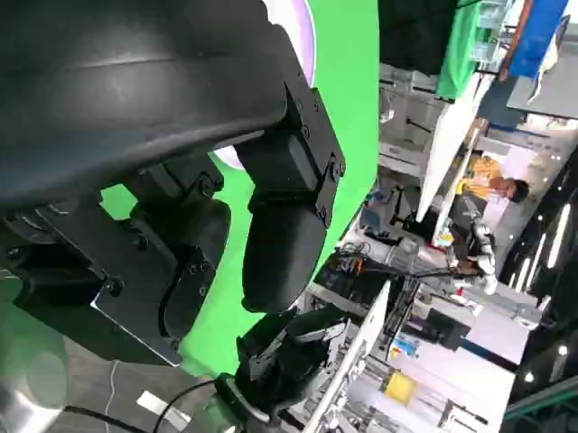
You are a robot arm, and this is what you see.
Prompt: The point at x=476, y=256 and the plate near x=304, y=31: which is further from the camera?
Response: the point at x=476, y=256

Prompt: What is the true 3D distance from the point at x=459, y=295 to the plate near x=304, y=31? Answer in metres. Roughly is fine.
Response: 2.7 m

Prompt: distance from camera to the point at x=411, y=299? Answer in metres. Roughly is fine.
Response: 3.1 m

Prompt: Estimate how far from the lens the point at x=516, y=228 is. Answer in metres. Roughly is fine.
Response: 4.4 m

